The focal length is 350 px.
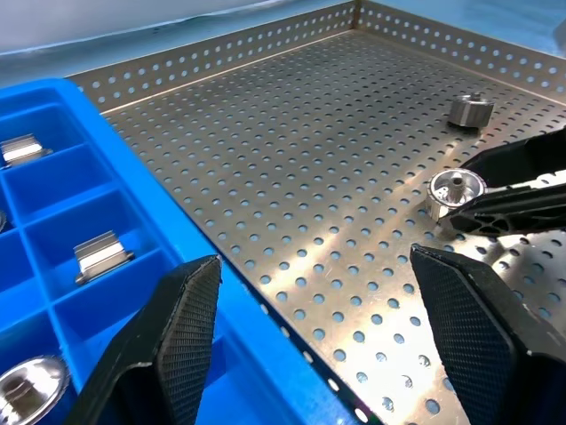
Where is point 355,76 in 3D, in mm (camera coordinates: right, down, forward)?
(84, -157, 403)

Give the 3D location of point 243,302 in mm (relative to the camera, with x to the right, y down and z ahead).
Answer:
(-16, 36, 140)

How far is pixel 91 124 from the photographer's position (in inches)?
9.23

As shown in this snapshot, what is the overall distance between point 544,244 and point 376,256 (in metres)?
0.116

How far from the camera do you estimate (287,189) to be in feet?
0.884

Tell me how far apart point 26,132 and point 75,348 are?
0.210 m

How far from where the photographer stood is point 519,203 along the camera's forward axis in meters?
0.182

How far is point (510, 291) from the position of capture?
0.072 m

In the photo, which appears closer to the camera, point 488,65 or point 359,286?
point 359,286

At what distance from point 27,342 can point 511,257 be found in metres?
0.272

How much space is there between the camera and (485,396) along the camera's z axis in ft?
0.224

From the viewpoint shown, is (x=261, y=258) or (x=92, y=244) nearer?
(x=92, y=244)

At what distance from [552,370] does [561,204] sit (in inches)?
5.62

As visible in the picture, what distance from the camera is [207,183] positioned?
0.274 meters

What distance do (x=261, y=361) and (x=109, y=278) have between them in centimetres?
8.4

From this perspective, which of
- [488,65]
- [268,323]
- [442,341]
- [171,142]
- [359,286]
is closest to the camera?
[442,341]

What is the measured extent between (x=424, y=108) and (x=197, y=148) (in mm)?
231

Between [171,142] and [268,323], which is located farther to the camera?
[171,142]

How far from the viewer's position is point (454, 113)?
0.332 m

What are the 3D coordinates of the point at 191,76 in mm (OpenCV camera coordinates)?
(-104, -155, 397)

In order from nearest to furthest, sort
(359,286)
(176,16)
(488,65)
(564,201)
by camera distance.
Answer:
(564,201)
(359,286)
(488,65)
(176,16)

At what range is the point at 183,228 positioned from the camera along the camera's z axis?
16.8 centimetres

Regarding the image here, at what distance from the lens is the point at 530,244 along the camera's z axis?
0.233 meters
